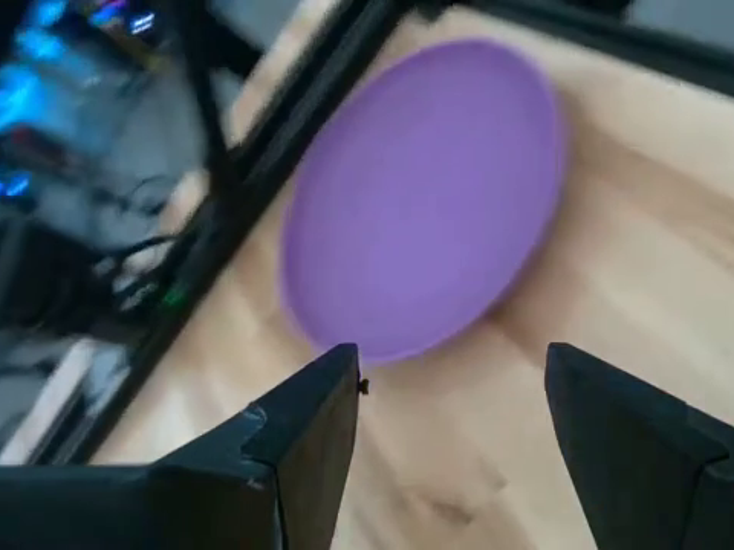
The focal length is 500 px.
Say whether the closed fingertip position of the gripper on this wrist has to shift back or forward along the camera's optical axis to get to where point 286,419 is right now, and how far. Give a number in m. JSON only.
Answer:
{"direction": "back", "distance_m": 0.037}

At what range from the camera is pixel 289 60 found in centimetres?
50.1

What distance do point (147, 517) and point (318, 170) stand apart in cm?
36.5

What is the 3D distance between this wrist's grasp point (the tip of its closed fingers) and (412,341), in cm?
15.2

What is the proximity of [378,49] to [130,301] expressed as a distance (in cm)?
30.0

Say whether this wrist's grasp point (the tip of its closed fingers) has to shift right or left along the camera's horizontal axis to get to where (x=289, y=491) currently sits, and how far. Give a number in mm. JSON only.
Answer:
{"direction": "left", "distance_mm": 30}

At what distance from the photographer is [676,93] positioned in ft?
0.696

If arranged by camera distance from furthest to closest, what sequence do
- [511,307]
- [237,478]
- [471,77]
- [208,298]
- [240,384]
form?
[208,298], [240,384], [471,77], [511,307], [237,478]

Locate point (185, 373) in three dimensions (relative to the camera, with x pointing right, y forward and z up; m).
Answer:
(-0.151, 0.431, -0.083)

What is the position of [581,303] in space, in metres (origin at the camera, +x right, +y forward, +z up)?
(0.095, 0.210, -0.013)

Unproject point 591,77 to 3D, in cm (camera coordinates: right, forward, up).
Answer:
(11.7, 24.8, 10.3)

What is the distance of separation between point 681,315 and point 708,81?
10.8cm

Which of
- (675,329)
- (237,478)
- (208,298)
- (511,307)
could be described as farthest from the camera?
(208,298)

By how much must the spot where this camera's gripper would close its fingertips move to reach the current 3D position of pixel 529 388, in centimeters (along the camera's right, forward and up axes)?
(5.1, 10.5, -3.0)

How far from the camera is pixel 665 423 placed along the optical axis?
2.54 inches

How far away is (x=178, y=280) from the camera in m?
0.453

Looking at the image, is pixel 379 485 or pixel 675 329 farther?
pixel 379 485

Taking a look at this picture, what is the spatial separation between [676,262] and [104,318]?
0.418 metres

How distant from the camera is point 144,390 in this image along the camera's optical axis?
18.64 inches

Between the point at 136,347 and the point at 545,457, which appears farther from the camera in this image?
the point at 136,347

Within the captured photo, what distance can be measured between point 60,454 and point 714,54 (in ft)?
1.993

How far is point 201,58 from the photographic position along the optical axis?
1.099ft

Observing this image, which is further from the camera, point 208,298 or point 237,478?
point 208,298

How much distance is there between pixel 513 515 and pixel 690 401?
84 mm

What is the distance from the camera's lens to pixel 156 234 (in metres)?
0.515

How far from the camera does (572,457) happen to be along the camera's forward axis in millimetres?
92

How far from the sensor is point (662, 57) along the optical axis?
8.81 inches
